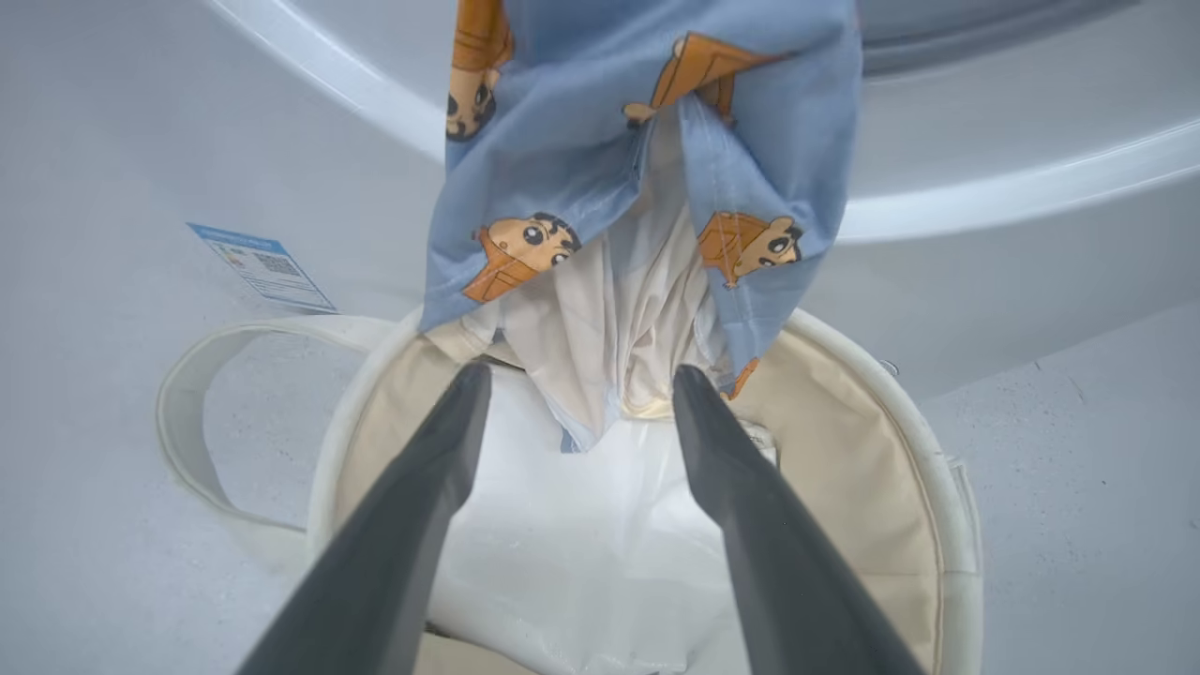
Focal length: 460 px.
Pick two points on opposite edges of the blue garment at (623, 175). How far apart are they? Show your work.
Physical span ≈ 15.6 cm
Edge pixels: (447, 153), (843, 204)
Apparent span = √((843 - 447)² + (204 - 153)²) = 399 px
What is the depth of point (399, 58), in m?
0.190
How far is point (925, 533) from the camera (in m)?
0.230
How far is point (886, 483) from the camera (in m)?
0.256
